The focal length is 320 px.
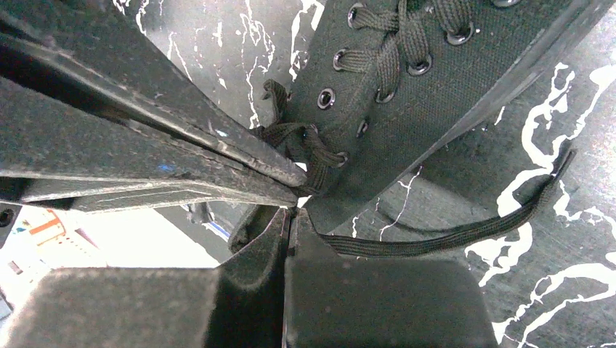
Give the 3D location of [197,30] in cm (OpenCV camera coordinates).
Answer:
(-8.3, -11.0, 23.4)

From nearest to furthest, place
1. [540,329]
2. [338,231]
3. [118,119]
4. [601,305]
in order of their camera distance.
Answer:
[118,119] → [601,305] → [540,329] → [338,231]

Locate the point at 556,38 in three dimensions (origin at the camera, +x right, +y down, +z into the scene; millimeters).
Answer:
(80, -45, 100)

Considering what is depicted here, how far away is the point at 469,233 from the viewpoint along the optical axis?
6.91 inches

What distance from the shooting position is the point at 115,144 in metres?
0.07

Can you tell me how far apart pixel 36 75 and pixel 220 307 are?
62 millimetres

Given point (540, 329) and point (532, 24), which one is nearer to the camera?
point (532, 24)

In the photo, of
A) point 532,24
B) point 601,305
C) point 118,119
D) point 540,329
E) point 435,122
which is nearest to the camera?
point 118,119

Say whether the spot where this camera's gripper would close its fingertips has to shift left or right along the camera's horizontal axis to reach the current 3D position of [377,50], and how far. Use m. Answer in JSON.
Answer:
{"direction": "right", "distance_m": 0.032}

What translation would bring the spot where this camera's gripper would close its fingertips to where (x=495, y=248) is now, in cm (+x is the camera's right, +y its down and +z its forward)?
(11.0, 2.1, 2.2)

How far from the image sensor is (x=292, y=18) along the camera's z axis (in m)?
0.18

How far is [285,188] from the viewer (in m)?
0.11

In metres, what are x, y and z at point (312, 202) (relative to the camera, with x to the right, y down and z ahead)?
(0.002, 0.012, 0.155)

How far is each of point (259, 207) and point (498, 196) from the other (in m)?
0.12

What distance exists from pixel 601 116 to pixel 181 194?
0.538 ft

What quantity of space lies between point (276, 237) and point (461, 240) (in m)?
0.12

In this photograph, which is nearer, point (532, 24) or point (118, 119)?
point (118, 119)

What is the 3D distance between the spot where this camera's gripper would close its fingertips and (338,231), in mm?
93

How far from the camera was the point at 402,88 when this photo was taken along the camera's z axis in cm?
12.3

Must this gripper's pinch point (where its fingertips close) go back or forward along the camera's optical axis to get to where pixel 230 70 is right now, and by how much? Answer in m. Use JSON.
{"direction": "forward", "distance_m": 0.082}

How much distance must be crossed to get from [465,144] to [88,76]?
15.6cm

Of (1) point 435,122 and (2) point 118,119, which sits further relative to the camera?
(1) point 435,122

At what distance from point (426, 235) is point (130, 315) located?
0.19 m

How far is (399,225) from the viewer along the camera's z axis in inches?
7.95

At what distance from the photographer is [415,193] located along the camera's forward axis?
18.6cm

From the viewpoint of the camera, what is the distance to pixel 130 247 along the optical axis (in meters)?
0.56

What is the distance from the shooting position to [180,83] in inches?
2.99
